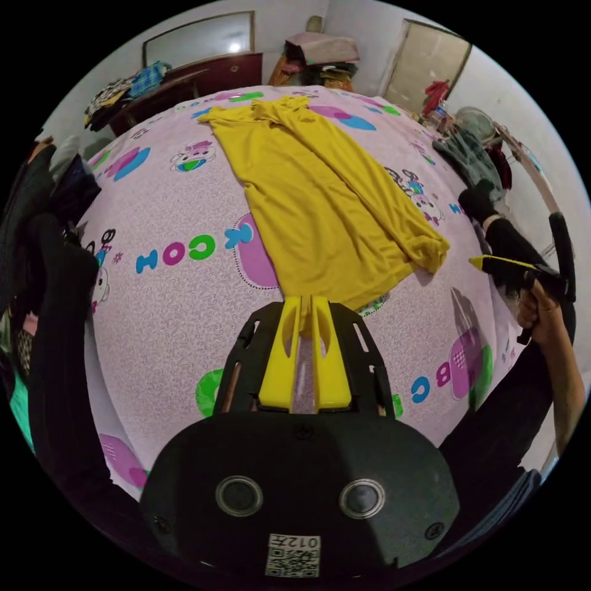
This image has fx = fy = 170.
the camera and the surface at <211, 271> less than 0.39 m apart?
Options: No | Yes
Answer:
Yes
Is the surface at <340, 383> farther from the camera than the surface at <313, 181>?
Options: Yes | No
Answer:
No
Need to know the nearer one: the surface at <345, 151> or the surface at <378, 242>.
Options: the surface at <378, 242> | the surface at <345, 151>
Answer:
the surface at <378, 242>
